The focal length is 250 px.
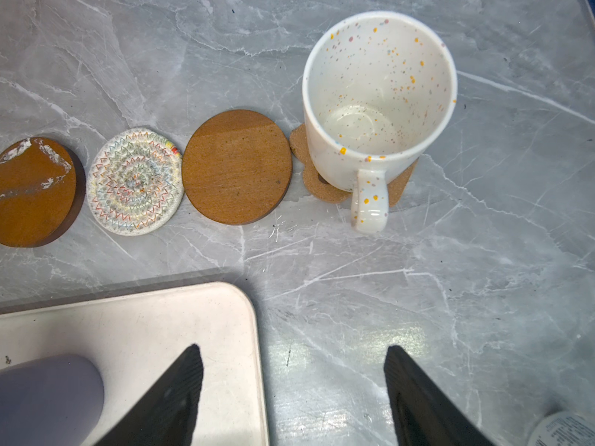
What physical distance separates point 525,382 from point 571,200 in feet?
0.50

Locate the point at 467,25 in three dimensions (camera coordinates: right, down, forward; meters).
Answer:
(0.175, -0.191, 0.252)

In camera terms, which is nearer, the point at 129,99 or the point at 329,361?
the point at 329,361

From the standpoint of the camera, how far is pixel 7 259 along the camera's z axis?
26.4 centimetres

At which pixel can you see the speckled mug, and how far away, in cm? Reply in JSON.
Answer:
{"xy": [378, 97], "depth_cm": 21.7}

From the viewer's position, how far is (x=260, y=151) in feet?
0.80

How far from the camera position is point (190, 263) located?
0.25 m

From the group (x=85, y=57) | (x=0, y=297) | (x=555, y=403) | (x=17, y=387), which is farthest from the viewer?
(x=85, y=57)

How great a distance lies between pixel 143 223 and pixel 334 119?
20.9 centimetres

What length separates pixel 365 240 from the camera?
9.23 inches

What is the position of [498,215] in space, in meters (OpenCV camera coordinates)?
(0.182, -0.007, 0.227)

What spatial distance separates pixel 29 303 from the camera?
0.26 meters

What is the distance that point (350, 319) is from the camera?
227 mm

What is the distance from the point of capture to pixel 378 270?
23.0cm

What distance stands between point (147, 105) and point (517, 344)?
0.42 m

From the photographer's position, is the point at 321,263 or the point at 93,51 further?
the point at 93,51

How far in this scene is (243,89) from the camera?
26.5cm

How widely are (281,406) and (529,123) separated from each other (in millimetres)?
334

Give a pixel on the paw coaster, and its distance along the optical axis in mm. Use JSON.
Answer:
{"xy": [312, 181], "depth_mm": 240}
